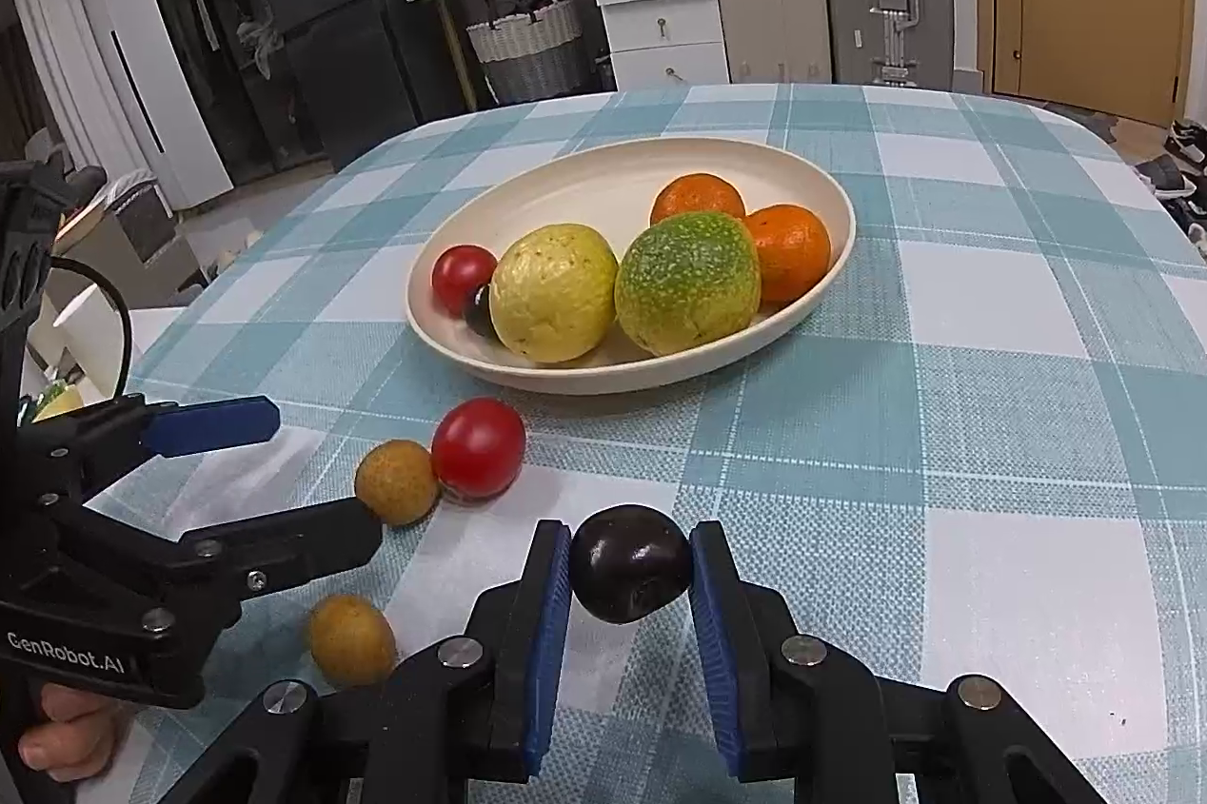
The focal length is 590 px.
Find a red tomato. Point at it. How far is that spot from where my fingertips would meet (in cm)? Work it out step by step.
Where the fingertips would meet: at (632, 562), depth ~ 12.9 cm
Red tomato: at (481, 439), depth ~ 17.1 cm
Forward = object depth - fingertip depth = 17.1 - 12.9 = 4.2 cm
Right of the fingertips ~ -4.5 cm
Down from the fingertips ~ -2.5 cm
Straight-line distance = sqrt(forward**2 + right**2 + down**2) = sqrt(4.2**2 + (-4.5)**2 + (-2.5)**2) = 6.6 cm
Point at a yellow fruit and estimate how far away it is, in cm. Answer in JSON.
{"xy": [353, 649], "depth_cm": 13.1}
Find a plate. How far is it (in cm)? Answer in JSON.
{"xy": [607, 189], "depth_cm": 31.2}
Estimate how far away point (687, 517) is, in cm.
16.6
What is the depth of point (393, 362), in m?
0.250
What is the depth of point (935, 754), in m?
0.062
